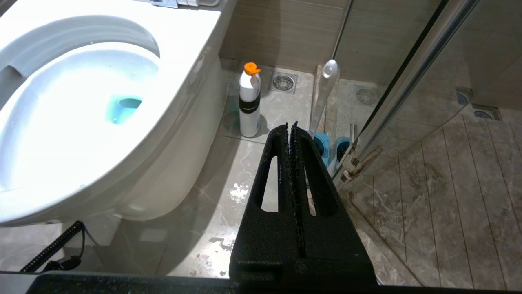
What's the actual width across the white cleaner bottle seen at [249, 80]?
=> 5.8 centimetres
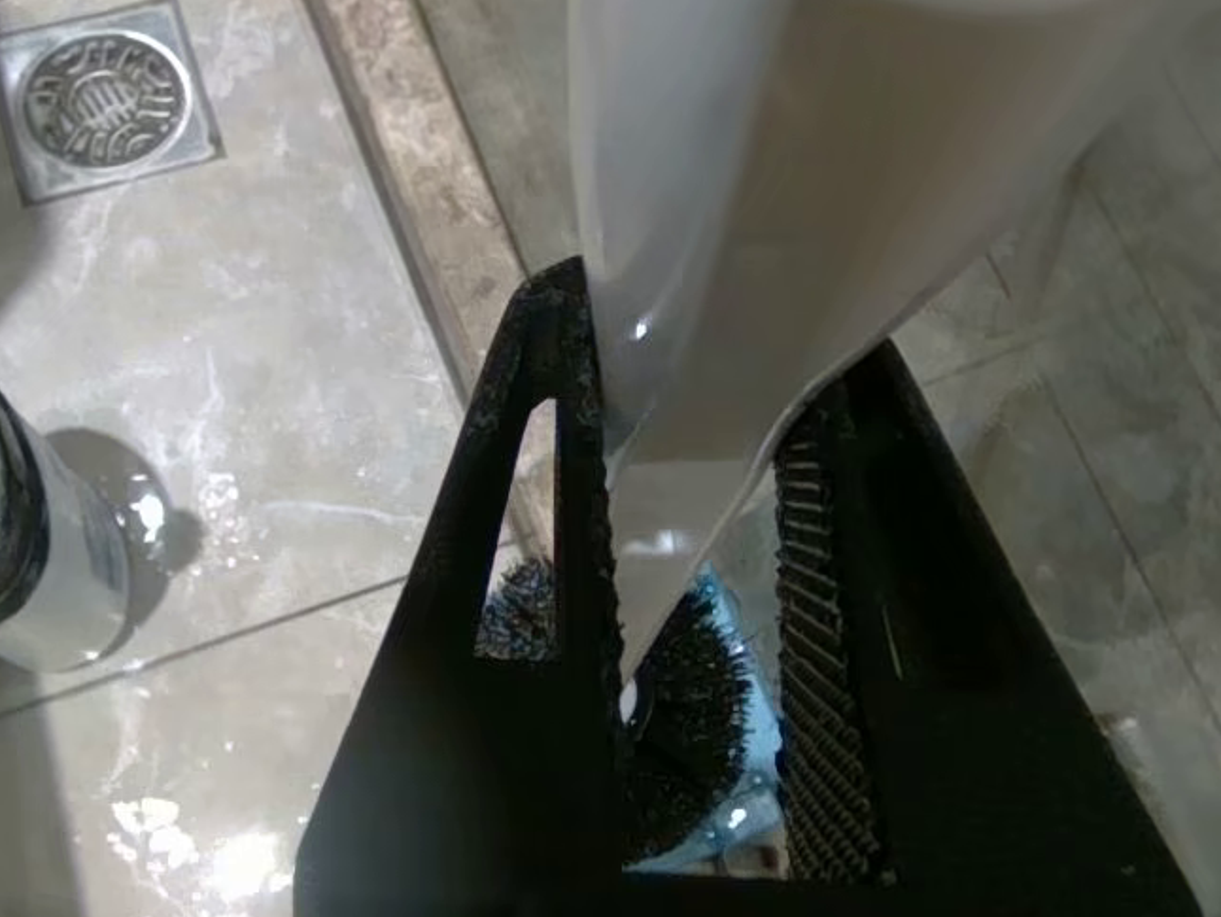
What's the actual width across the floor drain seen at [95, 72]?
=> 9.7 centimetres
